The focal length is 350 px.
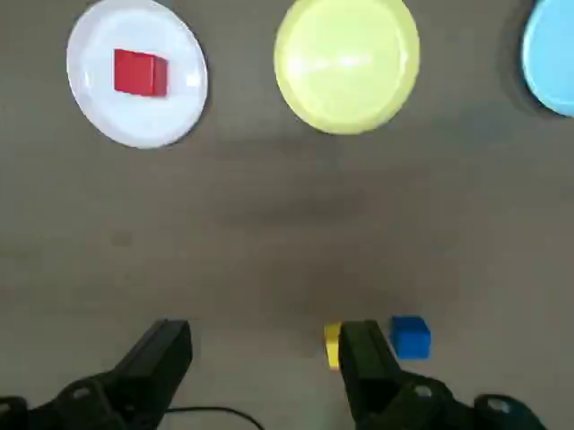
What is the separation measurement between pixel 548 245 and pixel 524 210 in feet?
0.249

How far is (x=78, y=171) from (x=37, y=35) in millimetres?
181

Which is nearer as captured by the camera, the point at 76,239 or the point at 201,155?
the point at 201,155

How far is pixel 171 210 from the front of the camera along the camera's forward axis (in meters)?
0.527

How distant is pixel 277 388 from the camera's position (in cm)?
63.6

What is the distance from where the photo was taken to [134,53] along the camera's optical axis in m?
0.414

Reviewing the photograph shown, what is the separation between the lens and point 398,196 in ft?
1.686

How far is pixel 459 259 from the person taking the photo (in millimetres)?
546

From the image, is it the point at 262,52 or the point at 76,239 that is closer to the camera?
the point at 262,52

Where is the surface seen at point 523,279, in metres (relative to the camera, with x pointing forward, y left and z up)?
(0.555, -0.377, -0.098)

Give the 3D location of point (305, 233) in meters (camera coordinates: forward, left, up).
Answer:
(0.535, -0.024, -0.022)

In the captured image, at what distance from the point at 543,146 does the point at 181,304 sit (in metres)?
0.602

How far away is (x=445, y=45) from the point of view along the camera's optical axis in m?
0.448

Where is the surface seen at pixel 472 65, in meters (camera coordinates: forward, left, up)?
(0.456, -0.242, 0.203)

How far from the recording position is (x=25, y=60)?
462 mm

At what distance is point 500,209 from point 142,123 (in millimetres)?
537

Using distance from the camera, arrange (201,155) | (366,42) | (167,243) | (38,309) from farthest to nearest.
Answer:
1. (38,309)
2. (167,243)
3. (201,155)
4. (366,42)

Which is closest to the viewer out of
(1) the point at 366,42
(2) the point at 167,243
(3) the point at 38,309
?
(1) the point at 366,42

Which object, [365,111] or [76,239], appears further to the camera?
[76,239]

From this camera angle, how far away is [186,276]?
563 millimetres

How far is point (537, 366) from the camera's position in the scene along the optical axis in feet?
2.008

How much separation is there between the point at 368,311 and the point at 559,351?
0.348 m

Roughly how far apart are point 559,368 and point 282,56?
702 mm
